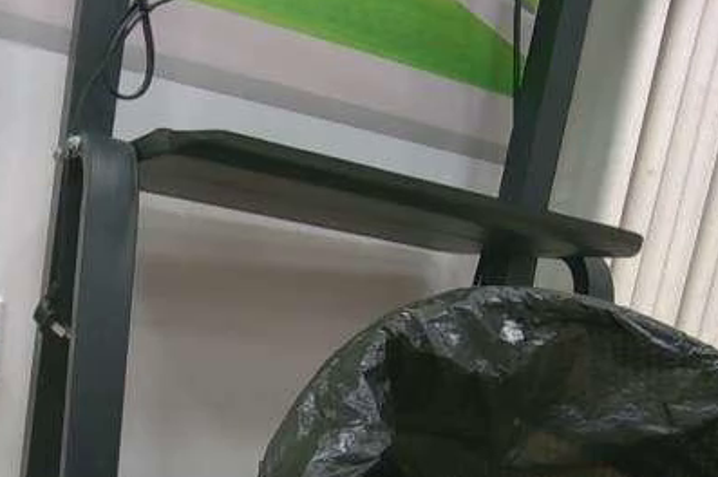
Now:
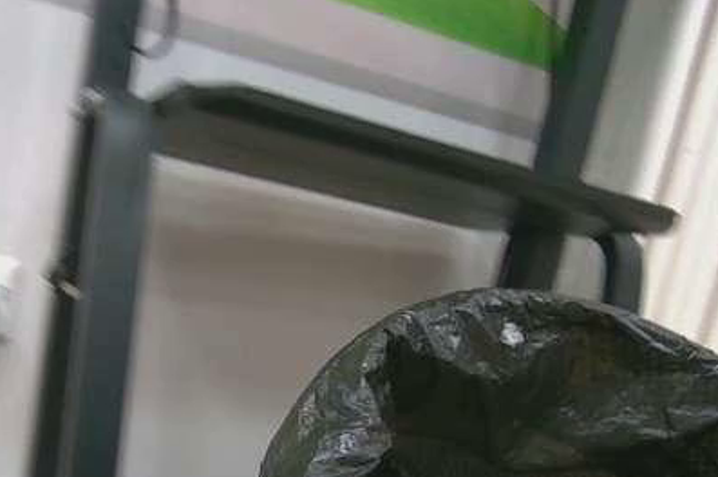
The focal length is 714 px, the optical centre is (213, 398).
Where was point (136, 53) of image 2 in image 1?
[118, 98]
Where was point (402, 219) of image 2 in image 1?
[379, 244]
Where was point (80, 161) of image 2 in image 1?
[64, 202]
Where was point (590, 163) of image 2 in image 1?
[557, 190]
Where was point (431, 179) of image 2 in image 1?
[406, 212]
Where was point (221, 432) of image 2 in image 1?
[209, 459]
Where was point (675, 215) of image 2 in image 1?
[641, 239]
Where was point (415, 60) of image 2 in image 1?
[385, 91]
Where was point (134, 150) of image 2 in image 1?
[118, 194]
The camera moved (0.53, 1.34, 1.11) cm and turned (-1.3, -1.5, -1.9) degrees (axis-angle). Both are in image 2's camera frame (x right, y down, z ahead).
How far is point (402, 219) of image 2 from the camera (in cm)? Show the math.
Match in image 1: (379, 244)
Lens distortion: small
Corrected for the turn = (379, 244) rotated by (1.3, 1.5, 1.9) degrees = (405, 232)
Parallax in y = 232 - 219 = 13 px
Pixels from centre = 232 - 398 = -166 px
Depth = (focal length * move down - pixels from centre * move ahead) / parallax = (714 * 1.34 - (-166) * 1.11) / 13 = (956.76 - (-184.26)) / 13 = 1141.02 / 13 = 87.8 cm
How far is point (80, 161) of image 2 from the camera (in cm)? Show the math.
Match in image 1: (64, 202)
Lens distortion: small
Corrected for the turn = (64, 202) rotated by (1.3, 1.5, 1.9) degrees = (89, 181)
Parallax in y = 181 - 161 = 20 px
Pixels from centre = 181 - 398 = -217 px
Depth = (focal length * move down - pixels from centre * move ahead) / parallax = (714 * 1.34 - (-217) * 1.11) / 20 = (956.76 - (-240.87)) / 20 = 1197.63 / 20 = 59.9 cm
